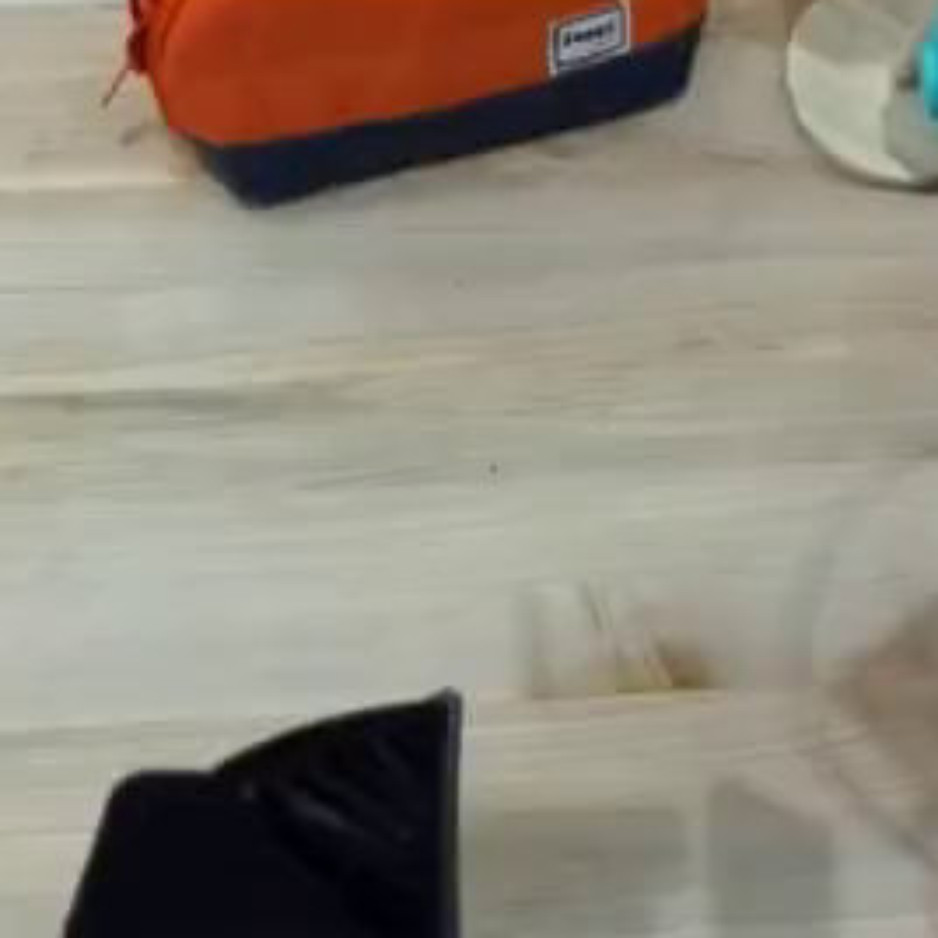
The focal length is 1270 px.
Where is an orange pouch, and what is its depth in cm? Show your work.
Pixel: (330, 85)
Endpoints: (155, 94), (677, 94)
Span in pixels = 677 − 155 = 522 px
Actual span ≈ 22.3 cm
Distance from the camera = focal length × actual span / span in pixels = 1270 × 22.3 / 522 = 54.3 cm
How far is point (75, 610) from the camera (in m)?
0.50
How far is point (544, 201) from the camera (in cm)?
55.1
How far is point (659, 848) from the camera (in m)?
0.49
